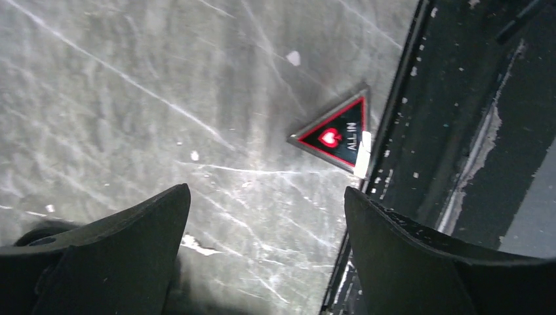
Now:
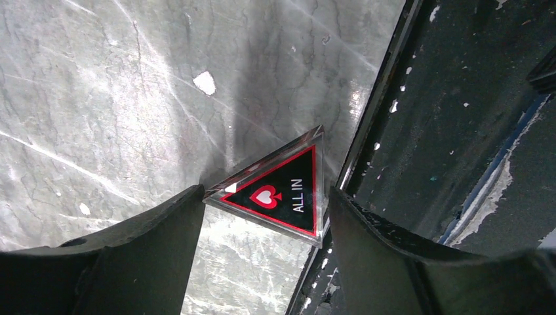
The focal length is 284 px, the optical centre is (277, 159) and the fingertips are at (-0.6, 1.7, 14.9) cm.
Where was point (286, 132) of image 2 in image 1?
[344, 92]
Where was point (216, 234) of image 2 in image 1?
[288, 176]
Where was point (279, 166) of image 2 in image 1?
[340, 113]
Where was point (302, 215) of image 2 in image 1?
[354, 152]
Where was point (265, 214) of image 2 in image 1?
[328, 152]
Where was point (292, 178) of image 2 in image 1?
[347, 122]
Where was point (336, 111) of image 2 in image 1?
[377, 76]
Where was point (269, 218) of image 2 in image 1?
[331, 155]
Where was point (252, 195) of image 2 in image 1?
[319, 137]
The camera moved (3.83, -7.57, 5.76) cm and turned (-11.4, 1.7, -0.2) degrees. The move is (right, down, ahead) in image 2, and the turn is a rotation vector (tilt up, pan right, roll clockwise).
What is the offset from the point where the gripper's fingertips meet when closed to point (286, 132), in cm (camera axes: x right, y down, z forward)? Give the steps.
In image 1: (344, 92)
Lens distortion: small
With the camera's turn undone = (344, 92) rotated by (11.4, -1.7, 0.2) degrees = (340, 29)
Disparity in y = 29 - 132 = -103 px
Pixels from centre = 29 - 159 = -130 px
Depth = (focal length * move down - pixels from centre * move ahead) / disparity = (284 * (-7.57) - (-130) * 5.76) / (-103) = (-2149.88 - (-748.8)) / (-103) = -1401.08 / (-103) = 13.6 cm
Right of the camera = (x - centre x) * depth / focal length = (286 - 277) * 13.6 / 284 = 0.4 cm
Down from the camera = (y - centre y) * depth / focal length = (132 - 159) * 13.6 / 284 = -1.3 cm
From the fingertips = (right, down, depth) - fingertips = (0.4, -1.3, 13.6) - (-0.6, 1.7, 14.9) = (1.0, -3.0, -1.3) cm
Would closing now pinch that exact spot? no
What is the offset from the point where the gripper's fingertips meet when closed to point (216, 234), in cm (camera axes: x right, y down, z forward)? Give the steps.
In image 1: (288, 176)
Lens distortion: small
With the camera's turn undone = (288, 176) rotated by (11.4, -1.7, 0.2) degrees = (280, 119)
Disparity in y = 119 - 234 = -115 px
Pixels from centre = 119 - 159 = -40 px
Depth = (focal length * move down - pixels from centre * move ahead) / disparity = (284 * (-7.57) - (-40) * 5.76) / (-115) = (-2149.88 - (-230.4)) / (-115) = -1919.48 / (-115) = 16.7 cm
Right of the camera = (x - centre x) * depth / focal length = (216 - 277) * 16.7 / 284 = -3.6 cm
Down from the camera = (y - centre y) * depth / focal length = (234 - 159) * 16.7 / 284 = 4.4 cm
From the fingertips = (right, down, depth) - fingertips = (-3.6, 4.4, 16.7) - (-0.6, 1.7, 14.9) = (-3.0, 2.7, 1.8) cm
Would closing now pinch that exact spot? no
